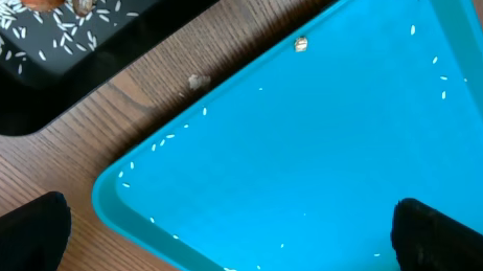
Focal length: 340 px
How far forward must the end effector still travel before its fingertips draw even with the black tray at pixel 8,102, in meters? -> 0.110 meters more.
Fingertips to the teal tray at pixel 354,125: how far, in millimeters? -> 194 millimeters.
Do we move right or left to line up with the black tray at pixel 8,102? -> Left, no doubt.
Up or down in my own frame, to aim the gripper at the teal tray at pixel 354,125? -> Move down.
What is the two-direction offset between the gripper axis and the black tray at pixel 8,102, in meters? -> Move 0.135 meters left and 0.024 meters down.
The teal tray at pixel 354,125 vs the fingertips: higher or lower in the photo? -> In the photo, the teal tray at pixel 354,125 appears higher than the fingertips.
